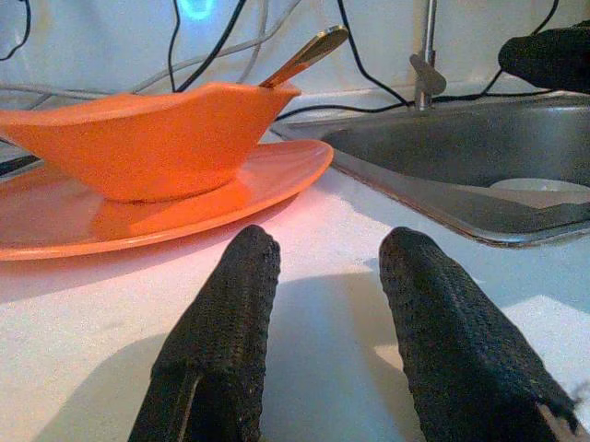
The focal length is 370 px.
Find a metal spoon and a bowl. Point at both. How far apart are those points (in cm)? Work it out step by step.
Metal spoon: pixel (326, 40), depth ≈ 18.0 cm
Bowl: pixel (135, 147), depth ≈ 18.0 cm
Offset in the image plane ≈ 10.6 cm
Depth offset = 18.0 − 18.0 = 0.0 cm
Distance = √(offset in the image plane² + depth offset²) = √(10.6² + 0.0²) = 10.6 cm
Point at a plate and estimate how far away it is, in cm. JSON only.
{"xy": [281, 170], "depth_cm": 27.7}
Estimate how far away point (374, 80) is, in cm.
61.2
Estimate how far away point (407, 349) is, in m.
0.08
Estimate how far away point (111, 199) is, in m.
0.23
